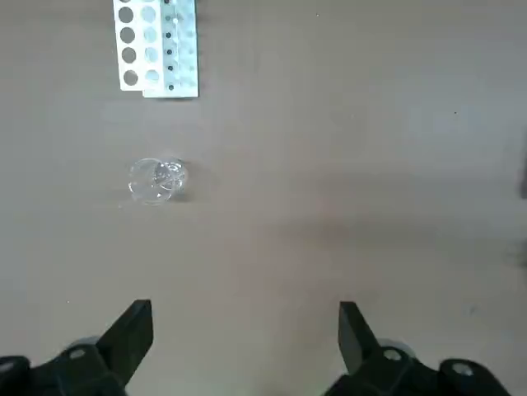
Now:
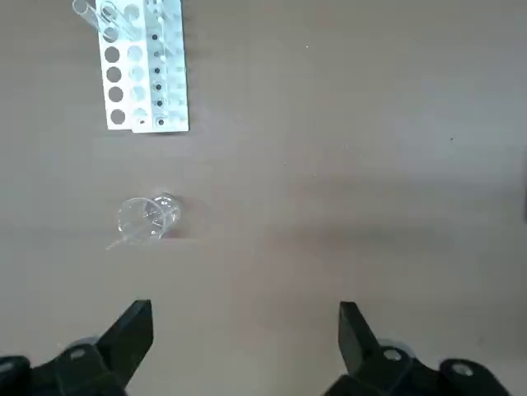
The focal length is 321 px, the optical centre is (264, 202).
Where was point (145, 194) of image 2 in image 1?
[154, 156]
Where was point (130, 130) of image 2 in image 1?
[141, 93]
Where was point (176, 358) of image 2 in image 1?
[179, 317]
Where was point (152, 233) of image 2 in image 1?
[159, 195]
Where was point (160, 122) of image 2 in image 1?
[171, 87]
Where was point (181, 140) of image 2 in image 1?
[190, 106]
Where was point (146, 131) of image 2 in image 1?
[157, 96]
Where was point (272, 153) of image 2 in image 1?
[278, 121]
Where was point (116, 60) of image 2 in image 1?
[130, 21]
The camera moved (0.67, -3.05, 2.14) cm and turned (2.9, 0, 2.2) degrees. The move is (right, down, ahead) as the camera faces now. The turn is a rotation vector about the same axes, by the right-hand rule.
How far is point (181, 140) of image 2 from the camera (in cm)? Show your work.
Same point in image 1: (190, 106)
Lens distortion: small
Corrected for the turn = (190, 106) rotated by (-2.9, 0, -2.2) degrees = (188, 126)
Parallax in y = 126 - 140 = -14 px
Pixels from centre = 126 - 202 = -76 px
Depth = (focal length * move down - pixels from centre * move ahead) / parallax = (321 * (-3.05) - (-76) * 2.14) / (-14) = (-979.05 - (-162.64)) / (-14) = -816.41 / (-14) = 58.3 cm
